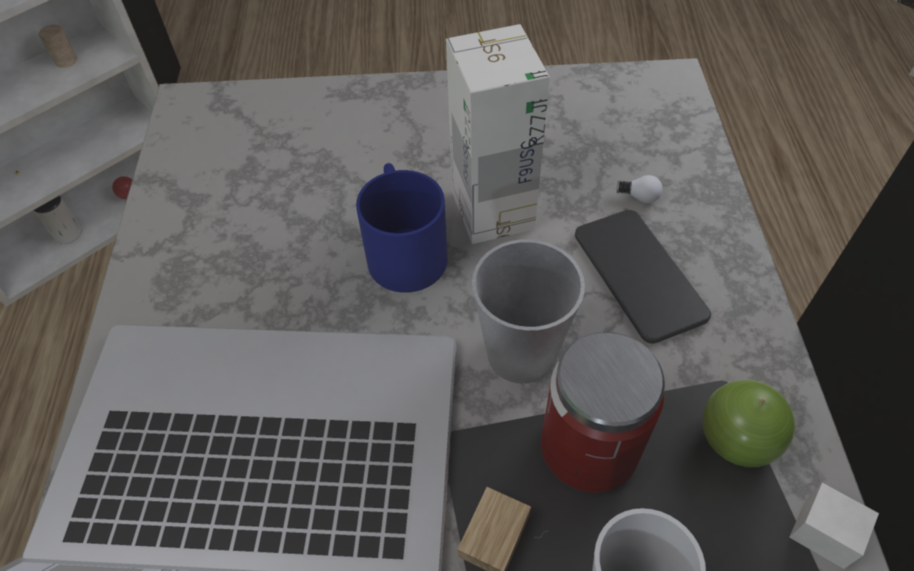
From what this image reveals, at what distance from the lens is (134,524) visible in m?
0.578

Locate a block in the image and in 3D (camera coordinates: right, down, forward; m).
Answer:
[494, 531], at (0.028, 0.186, 0.562)

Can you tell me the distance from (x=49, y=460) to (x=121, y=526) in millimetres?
1110

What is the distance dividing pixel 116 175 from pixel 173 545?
1.600 meters

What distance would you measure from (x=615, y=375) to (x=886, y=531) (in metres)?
0.932

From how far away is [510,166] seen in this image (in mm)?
676

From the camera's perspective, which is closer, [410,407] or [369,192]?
[410,407]

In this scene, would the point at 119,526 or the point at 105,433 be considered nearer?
the point at 119,526

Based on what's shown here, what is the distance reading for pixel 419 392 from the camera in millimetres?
641

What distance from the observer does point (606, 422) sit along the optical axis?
501 millimetres

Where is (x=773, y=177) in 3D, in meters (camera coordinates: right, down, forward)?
(0.821, -0.280, 1.931)

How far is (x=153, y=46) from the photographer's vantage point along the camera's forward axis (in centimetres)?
209.3

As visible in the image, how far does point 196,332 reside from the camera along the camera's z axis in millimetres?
682

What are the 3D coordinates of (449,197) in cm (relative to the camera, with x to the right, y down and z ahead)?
(-0.8, -9.3, 78.9)

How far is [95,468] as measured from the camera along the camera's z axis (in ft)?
1.987

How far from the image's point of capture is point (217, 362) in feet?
2.174

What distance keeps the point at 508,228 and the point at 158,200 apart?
0.374 metres

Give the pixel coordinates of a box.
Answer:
[495,130]

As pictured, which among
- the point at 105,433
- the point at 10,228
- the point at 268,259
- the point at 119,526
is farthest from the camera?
the point at 10,228
